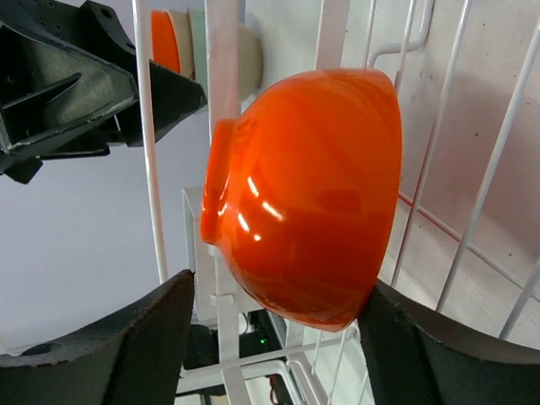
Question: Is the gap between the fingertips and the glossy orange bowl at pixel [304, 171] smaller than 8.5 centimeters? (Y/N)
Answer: Y.

